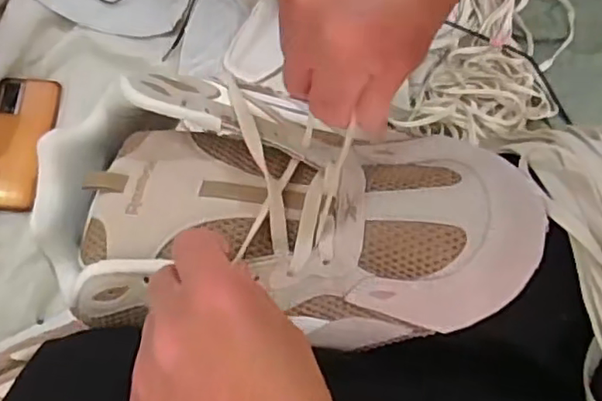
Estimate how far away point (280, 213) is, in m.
0.288
